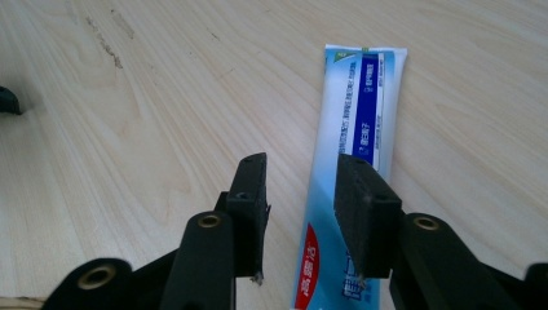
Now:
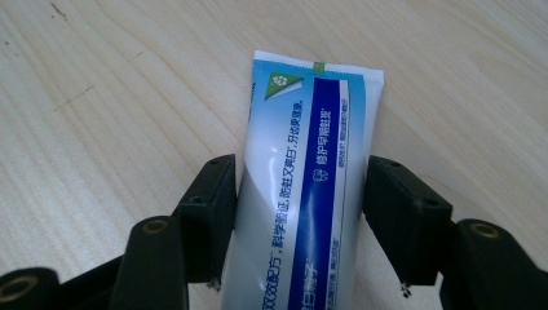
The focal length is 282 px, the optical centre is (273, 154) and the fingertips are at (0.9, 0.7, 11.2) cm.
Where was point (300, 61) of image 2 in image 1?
[353, 47]
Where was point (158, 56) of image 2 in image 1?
[269, 52]
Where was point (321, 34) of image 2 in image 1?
[366, 35]
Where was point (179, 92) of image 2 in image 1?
[281, 69]
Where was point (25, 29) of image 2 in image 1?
[199, 46]
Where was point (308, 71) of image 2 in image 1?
[358, 51]
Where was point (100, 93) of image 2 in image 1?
[238, 72]
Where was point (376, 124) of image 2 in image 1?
[404, 78]
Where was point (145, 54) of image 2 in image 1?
[262, 52]
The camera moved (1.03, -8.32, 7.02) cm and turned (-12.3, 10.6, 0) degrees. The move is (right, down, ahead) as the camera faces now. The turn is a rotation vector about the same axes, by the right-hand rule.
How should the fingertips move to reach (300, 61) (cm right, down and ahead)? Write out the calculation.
Match in image 1: (353, 47)
Lens distortion: small
Corrected for the turn = (353, 47) rotated by (12.3, -10.6, 0) degrees = (304, -24)
Shift in y = -24 − 61 = -85 px
Pixels from centre = -24 − 154 = -178 px
Depth = (focal length × move down − pixels from centre × move ahead) ÷ shift = (282 × (-8.32) − (-178) × 7.02) ÷ (-85) = (-2346.24 − (-1249.56)) ÷ (-85) = -1096.68 ÷ (-85) = 12.9 cm
Right of the camera = (x − centre x) × depth ÷ focal length = (300 − 273) × 12.9 ÷ 282 = 1.2 cm
Down from the camera = (y − centre y) × depth ÷ focal length = (61 − 154) × 12.9 ÷ 282 = -4.3 cm
From the fingertips = (right, down, depth) − fingertips = (1.2, -4.3, 12.9) − (0.9, 0.7, 11.2) = (0.3, -5.0, 1.7) cm
Between the fingers? no
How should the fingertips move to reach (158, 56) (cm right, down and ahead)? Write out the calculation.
Match in image 1: (269, 52)
Lens distortion: small
Corrected for the turn = (269, 52) rotated by (12.3, -10.6, 0) degrees = (212, -27)
Shift in y = -27 − 56 = -83 px
Pixels from centre = -27 − 154 = -181 px
Depth = (focal length × move down − pixels from centre × move ahead) ÷ shift = (282 × (-8.32) − (-181) × 7.02) ÷ (-83) = (-2346.24 − (-1270.62)) ÷ (-83) = -1075.62 ÷ (-83) = 13.0 cm
Right of the camera = (x − centre x) × depth ÷ focal length = (158 − 273) × 13.0 ÷ 282 = -5.3 cm
Down from the camera = (y − centre y) × depth ÷ focal length = (56 − 154) × 13.0 ÷ 282 = -4.5 cm
From the fingertips = (right, down, depth) − fingertips = (-5.3, -4.5, 13.0) − (0.9, 0.7, 11.2) = (-6.2, -5.2, 1.8) cm
Between the fingers? no
